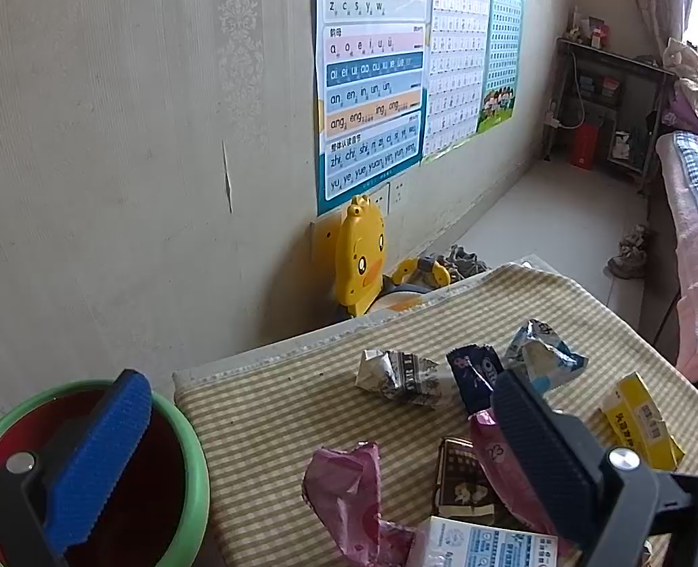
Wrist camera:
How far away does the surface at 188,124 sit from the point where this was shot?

48.4 centimeters

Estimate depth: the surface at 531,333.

42.8 centimeters

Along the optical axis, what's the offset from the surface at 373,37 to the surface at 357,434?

-31.7 centimeters

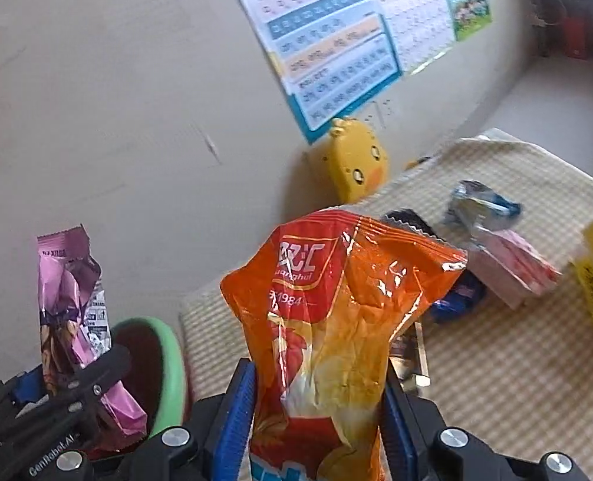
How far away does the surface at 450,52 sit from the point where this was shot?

103.0 centimeters

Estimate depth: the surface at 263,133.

69.1 centimeters

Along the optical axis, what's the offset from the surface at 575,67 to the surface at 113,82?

-94.8 centimeters

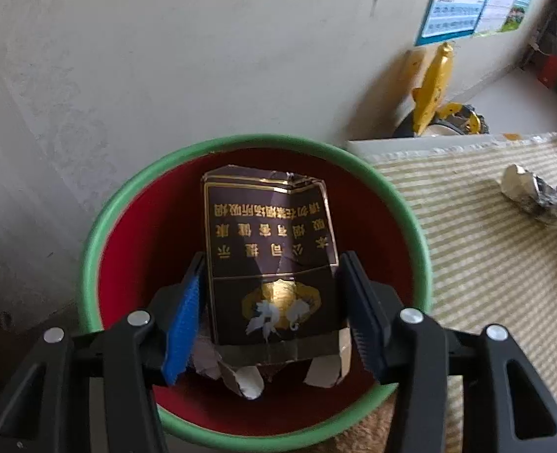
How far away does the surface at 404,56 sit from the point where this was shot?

54.3 centimeters

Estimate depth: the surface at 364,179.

23.0 centimeters

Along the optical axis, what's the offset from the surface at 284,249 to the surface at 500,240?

13.8 centimeters

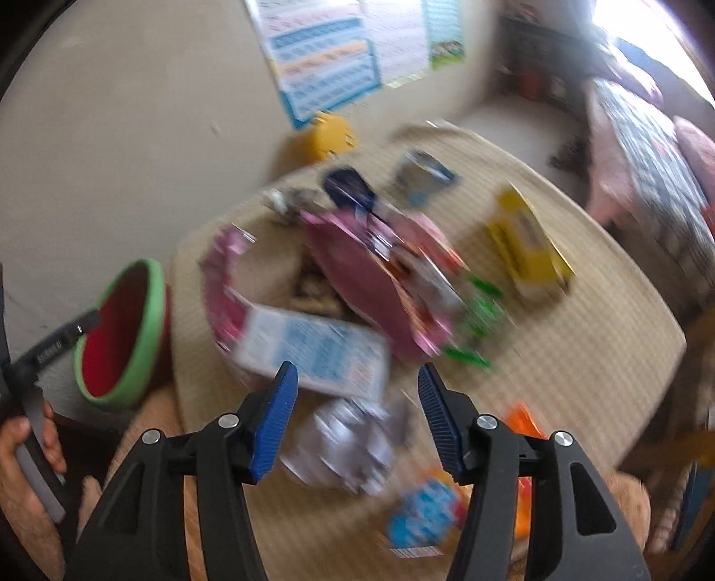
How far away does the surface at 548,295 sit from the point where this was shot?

21.9 centimeters

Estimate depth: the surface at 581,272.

22.2 centimeters

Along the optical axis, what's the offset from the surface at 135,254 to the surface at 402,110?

42.8 centimeters

